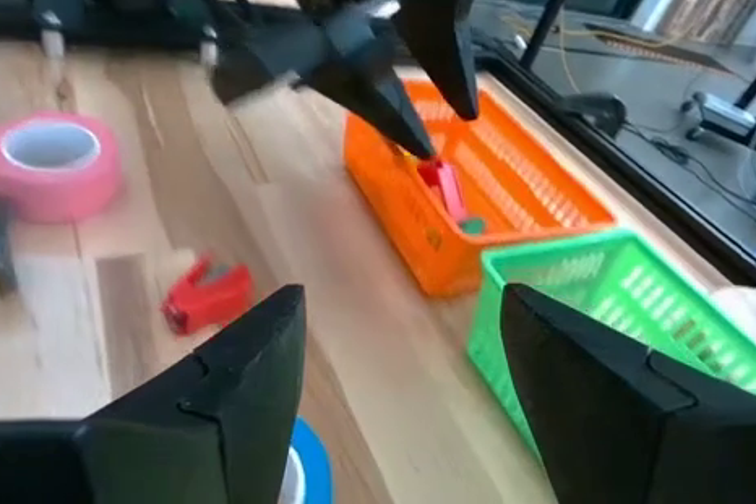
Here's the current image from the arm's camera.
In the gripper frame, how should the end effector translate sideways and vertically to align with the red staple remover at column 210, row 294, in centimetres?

7.7 centimeters left and 5.6 centimeters down.

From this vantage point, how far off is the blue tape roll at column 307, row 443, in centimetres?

Roughly 17.5 centimeters.

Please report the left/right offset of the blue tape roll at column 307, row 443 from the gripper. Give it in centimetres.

3.0 centimeters left.

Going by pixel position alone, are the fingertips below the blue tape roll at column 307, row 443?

No.

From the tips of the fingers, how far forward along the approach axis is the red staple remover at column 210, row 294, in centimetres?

Roughly 10.3 centimeters.

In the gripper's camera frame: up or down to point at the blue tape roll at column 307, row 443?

Down.

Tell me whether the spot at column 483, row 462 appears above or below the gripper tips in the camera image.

Below.

